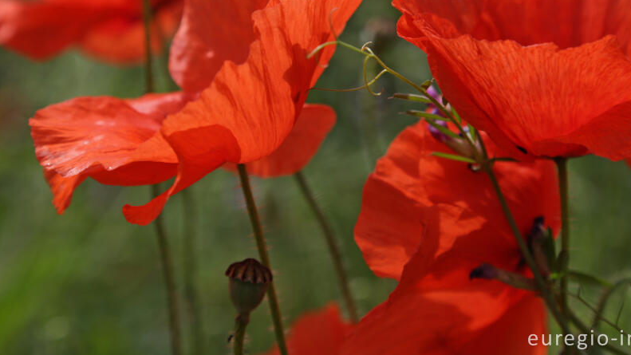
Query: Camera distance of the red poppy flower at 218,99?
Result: 27.9 centimetres.
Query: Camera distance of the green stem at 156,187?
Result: 36.3 centimetres.
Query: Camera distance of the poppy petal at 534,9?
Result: 31.5 centimetres.
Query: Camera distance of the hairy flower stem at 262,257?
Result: 29.3 centimetres.
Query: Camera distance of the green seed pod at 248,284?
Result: 28.2 centimetres.
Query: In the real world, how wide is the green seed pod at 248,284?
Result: 0.8 centimetres.
